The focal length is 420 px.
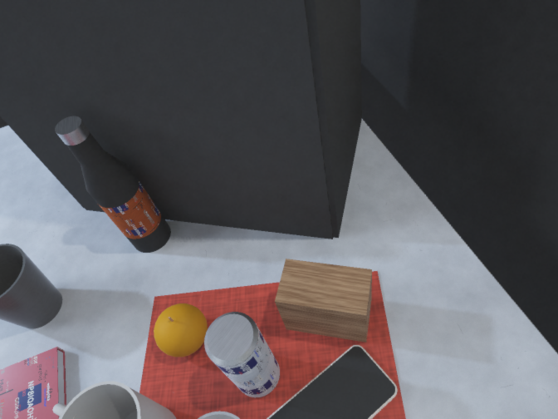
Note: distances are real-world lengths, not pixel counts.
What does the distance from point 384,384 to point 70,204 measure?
1.909 ft

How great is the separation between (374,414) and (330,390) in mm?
55

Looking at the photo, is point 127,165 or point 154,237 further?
point 154,237

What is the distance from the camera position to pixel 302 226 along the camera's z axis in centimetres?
60.0

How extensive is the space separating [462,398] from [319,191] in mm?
286

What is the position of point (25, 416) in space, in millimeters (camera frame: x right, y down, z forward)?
(-299, 245, 516)

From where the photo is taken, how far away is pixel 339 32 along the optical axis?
44.6 cm

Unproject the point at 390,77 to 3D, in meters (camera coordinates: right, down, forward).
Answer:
(0.243, -0.286, 0.902)

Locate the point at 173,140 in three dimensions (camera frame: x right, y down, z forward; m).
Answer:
(-0.127, -0.083, 0.515)

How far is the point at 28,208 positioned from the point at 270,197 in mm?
459

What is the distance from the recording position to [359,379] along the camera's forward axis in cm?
48.0

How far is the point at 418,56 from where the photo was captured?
2.514 ft

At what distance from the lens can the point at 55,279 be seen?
65.0 cm

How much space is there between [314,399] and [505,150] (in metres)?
0.47

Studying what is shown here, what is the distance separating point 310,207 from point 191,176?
164 mm

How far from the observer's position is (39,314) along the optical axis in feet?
1.92

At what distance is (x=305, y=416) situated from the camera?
18.39 inches

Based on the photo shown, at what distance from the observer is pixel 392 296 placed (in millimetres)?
542

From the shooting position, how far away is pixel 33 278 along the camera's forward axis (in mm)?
557
